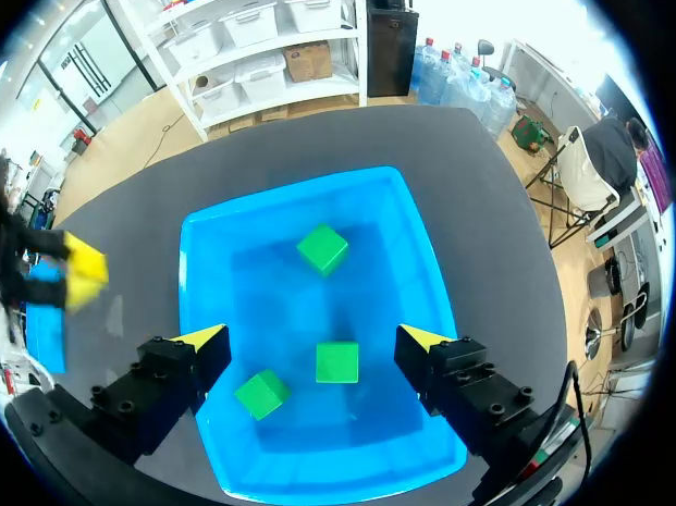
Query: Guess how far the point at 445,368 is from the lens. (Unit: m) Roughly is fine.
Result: From the viewpoint of this photo, the point at 445,368 is 0.07 meters away.
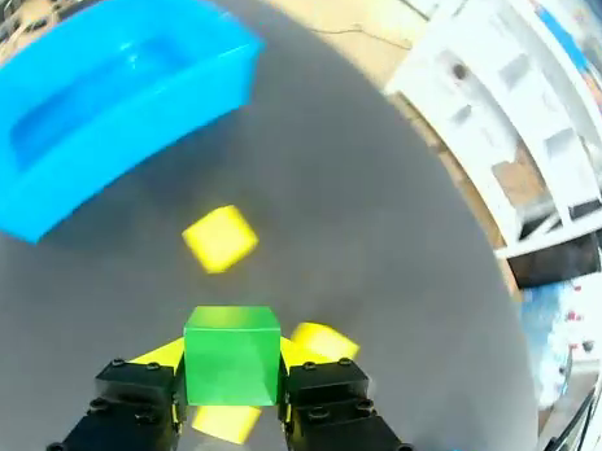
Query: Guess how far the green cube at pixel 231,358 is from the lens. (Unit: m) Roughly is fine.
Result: From the viewpoint of this photo, the green cube at pixel 231,358 is 0.08 meters away.
